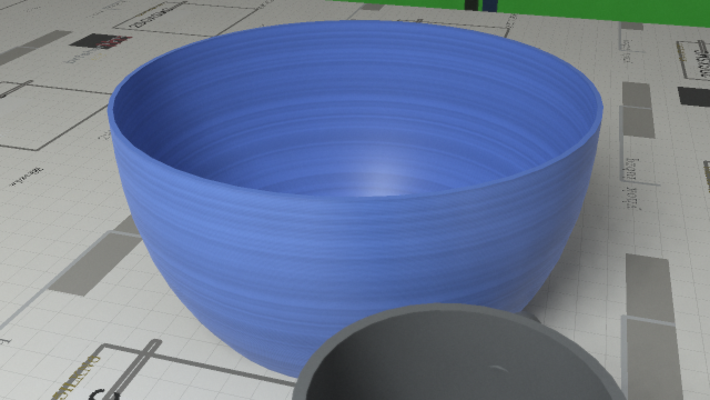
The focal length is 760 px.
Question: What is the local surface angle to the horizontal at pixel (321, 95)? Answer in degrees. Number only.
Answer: 81

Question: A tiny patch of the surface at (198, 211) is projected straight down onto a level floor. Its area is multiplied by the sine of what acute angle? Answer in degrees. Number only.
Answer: 1

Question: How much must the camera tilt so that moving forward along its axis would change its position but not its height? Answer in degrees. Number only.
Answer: 29

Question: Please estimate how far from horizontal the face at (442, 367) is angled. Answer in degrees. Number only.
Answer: 90

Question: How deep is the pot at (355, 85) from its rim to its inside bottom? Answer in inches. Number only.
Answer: 3.8

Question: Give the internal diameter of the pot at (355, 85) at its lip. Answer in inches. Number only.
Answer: 7.8

